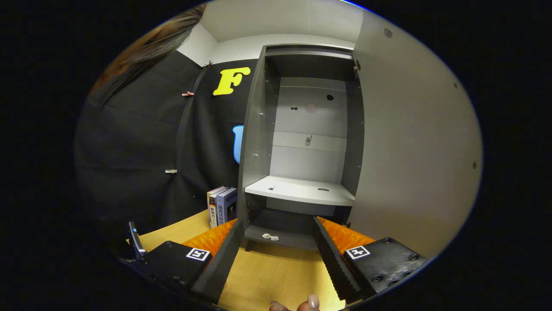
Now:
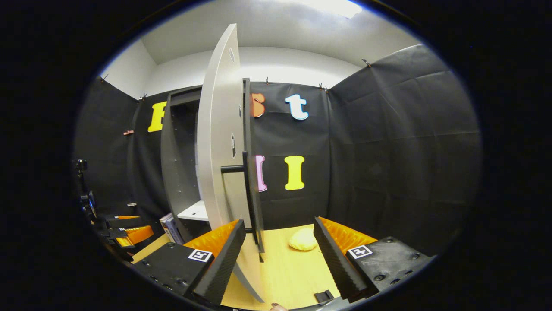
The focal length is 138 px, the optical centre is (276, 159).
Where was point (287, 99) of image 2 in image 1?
hidden
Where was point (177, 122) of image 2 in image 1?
[268, 74]
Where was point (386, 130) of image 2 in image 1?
out of view
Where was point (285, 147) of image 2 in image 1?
hidden
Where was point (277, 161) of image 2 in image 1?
hidden
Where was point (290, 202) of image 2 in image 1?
hidden
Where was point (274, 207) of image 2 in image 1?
hidden
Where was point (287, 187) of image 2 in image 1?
hidden
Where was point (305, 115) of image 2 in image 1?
hidden
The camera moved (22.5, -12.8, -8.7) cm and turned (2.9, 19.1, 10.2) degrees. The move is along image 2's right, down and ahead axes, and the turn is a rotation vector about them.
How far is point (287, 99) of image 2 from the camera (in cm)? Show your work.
In image 1: hidden, so can't triangulate
Estimated depth ≈ 105.3 cm
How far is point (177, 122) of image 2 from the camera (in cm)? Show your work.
In image 1: (268, 74)
Lens distortion: too large to triangulate
Estimated depth ≈ 50.8 cm
